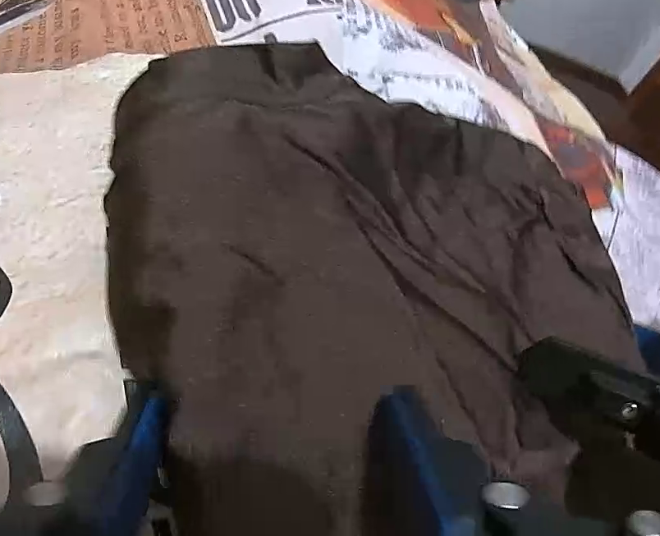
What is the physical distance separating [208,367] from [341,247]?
5.6cm

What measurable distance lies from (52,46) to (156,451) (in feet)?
0.800

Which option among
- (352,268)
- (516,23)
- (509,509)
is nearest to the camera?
(509,509)

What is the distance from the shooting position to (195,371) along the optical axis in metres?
0.113

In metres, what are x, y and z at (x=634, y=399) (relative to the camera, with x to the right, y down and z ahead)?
(0.086, 0.036, 0.119)

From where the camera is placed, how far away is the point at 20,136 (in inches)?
7.12

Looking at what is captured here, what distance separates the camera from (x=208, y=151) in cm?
16.0

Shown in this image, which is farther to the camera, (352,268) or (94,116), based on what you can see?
(94,116)

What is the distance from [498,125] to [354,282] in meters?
0.152

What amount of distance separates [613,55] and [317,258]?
2277 mm

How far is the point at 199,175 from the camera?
152mm

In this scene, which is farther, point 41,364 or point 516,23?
point 516,23

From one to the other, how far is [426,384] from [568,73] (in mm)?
2156

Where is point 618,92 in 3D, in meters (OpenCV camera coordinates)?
(1.338, -0.791, 1.936)

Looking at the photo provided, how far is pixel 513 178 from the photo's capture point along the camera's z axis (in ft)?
0.639

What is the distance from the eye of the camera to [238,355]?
118 millimetres

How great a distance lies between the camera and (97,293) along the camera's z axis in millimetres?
131

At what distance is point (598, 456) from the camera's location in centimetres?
13.4

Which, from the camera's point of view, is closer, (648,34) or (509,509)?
(509,509)

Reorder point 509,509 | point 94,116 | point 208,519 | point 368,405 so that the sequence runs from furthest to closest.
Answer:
point 94,116, point 368,405, point 208,519, point 509,509

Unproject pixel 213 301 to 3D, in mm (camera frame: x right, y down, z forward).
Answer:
(-29, 8, 125)

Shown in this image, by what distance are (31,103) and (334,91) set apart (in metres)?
0.144

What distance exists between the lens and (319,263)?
0.142 m
